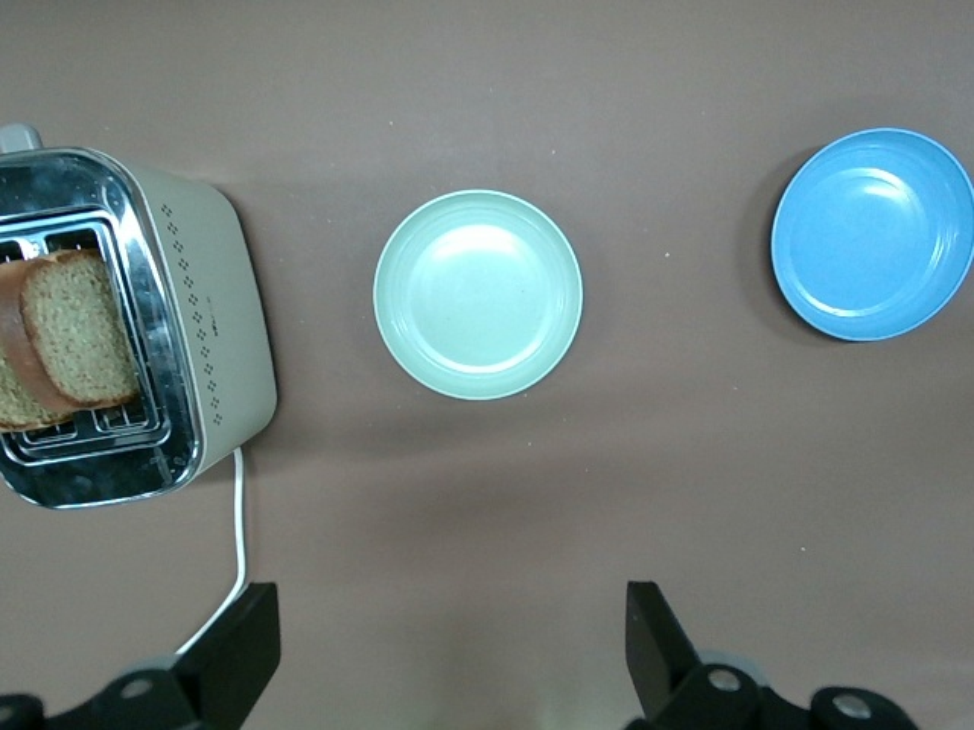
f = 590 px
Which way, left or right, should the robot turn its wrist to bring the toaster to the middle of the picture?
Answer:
left
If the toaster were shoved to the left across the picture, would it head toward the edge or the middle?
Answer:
the edge
